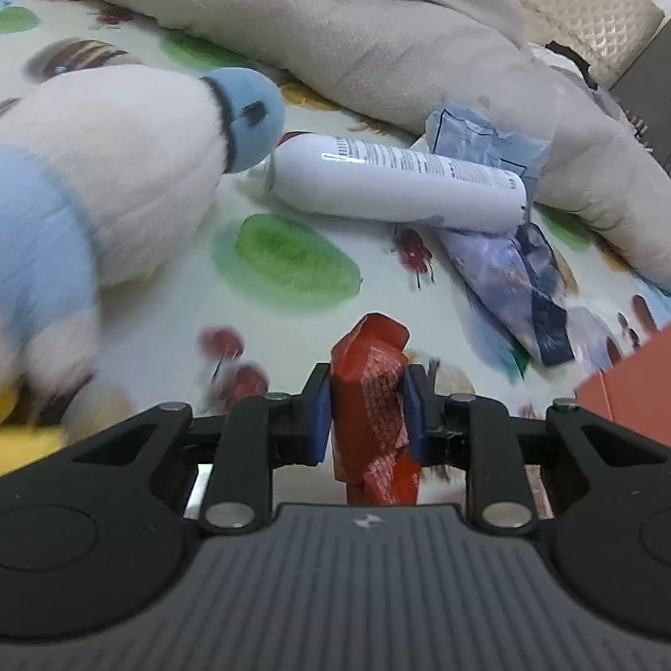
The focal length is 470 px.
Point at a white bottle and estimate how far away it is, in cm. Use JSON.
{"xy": [320, 174], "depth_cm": 31.3}
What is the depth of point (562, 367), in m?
0.396
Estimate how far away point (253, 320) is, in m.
0.265
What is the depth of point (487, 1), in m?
0.625
